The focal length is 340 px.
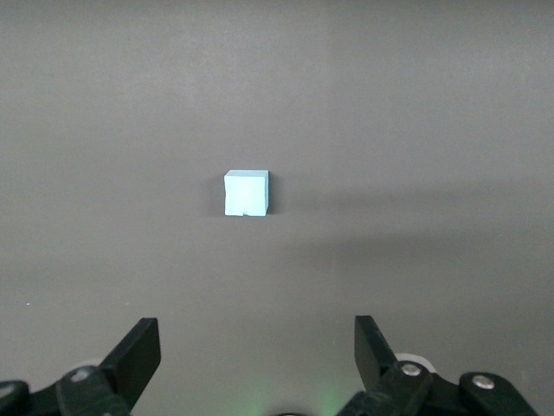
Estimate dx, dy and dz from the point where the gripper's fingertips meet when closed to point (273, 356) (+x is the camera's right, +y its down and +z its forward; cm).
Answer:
(-0.1, 21.3, 47.1)

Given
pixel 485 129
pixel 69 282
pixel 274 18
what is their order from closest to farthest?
pixel 274 18 < pixel 485 129 < pixel 69 282

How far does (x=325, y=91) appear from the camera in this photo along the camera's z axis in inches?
20.18

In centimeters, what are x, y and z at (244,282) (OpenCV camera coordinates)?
(-6.3, 12.7, 59.8)

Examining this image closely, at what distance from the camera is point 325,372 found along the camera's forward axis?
64.1 centimetres

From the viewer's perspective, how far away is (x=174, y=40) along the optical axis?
19.64 inches

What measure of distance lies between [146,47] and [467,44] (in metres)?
0.479

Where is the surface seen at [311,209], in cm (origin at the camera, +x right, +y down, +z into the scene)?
(5.2, -0.4, 56.1)

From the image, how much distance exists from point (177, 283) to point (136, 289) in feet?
0.258

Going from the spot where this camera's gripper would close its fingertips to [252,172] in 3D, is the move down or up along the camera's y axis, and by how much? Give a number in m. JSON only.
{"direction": "up", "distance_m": 0.122}

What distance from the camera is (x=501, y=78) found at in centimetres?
50.1

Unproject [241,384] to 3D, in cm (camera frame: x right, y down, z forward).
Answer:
(-7.6, 33.8, 65.4)

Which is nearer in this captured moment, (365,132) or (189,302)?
(365,132)

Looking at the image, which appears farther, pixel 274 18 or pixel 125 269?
pixel 125 269

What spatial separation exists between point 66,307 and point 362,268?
21.58 inches

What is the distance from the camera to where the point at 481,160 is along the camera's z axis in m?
0.533

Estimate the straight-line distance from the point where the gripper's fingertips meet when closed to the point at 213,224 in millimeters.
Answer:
422

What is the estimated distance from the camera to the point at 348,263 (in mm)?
583

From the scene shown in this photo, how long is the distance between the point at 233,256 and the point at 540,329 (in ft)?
1.880

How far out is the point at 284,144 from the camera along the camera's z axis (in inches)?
21.06

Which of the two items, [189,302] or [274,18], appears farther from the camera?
[189,302]

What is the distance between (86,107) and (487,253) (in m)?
0.707

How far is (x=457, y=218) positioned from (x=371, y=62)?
29.0 cm

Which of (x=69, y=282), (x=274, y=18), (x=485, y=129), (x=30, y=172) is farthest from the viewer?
(x=69, y=282)

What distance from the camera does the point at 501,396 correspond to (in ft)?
0.301

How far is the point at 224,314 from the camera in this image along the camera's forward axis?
61.5 cm

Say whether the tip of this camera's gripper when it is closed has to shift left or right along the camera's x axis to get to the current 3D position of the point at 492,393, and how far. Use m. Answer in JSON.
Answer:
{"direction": "right", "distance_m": 0.069}
